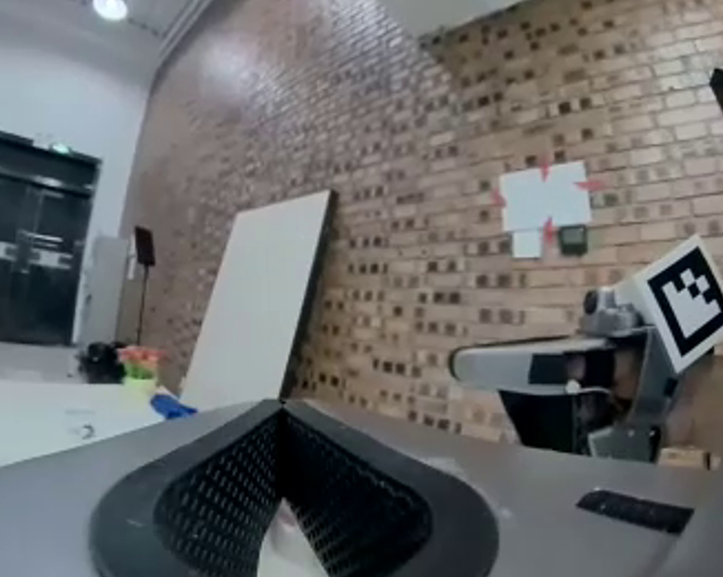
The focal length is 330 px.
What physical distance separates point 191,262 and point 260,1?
2760 millimetres

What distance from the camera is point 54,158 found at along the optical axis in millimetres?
3671

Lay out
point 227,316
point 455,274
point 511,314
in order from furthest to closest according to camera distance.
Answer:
point 227,316 > point 455,274 > point 511,314

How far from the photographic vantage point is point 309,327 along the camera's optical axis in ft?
5.823

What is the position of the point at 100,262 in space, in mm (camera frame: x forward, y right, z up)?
(3820, -3639, 262)

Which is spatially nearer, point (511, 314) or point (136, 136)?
point (511, 314)

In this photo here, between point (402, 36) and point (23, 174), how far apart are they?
18.770 ft

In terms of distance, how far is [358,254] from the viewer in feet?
5.359

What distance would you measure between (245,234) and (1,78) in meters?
5.512

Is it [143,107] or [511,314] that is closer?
[511,314]

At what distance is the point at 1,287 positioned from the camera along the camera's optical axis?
323.6cm

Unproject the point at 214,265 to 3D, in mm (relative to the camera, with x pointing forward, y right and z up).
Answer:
(2452, -1145, 165)

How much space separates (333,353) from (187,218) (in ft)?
7.118

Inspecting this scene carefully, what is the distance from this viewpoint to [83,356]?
3.147m

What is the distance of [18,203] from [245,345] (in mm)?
5066

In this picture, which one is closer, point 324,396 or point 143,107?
point 324,396

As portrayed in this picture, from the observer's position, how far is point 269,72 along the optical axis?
2.274 m

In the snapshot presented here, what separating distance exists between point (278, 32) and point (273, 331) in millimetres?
2456

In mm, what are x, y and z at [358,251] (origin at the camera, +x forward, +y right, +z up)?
(1633, -13, 176)

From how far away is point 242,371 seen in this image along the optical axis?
5.383 ft

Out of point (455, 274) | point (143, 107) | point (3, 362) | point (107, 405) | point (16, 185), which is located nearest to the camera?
point (107, 405)

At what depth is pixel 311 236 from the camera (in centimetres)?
166.0

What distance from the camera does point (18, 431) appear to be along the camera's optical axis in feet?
1.787
